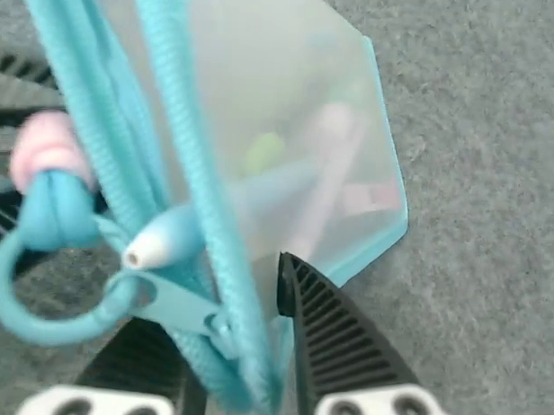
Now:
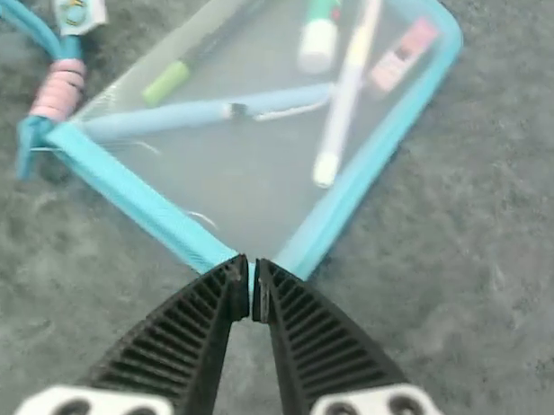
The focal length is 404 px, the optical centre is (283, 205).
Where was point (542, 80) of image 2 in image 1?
out of view
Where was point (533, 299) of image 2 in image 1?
out of view
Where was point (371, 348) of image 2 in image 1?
on the gripper
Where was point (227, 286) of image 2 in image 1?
on the gripper
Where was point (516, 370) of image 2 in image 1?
out of view
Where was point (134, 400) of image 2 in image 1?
on the gripper
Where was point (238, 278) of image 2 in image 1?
on the gripper
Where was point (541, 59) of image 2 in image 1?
out of view
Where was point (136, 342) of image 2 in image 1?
on the gripper
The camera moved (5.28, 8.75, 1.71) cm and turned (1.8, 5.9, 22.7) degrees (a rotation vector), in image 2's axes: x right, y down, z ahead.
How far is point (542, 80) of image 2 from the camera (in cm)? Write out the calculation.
Match in image 1: out of view, so can't triangulate
Depth by eye ≈ 27.9 cm
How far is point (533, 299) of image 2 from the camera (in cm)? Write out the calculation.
Match in image 1: out of view, so can't triangulate
Depth by eye ≈ 22.9 cm
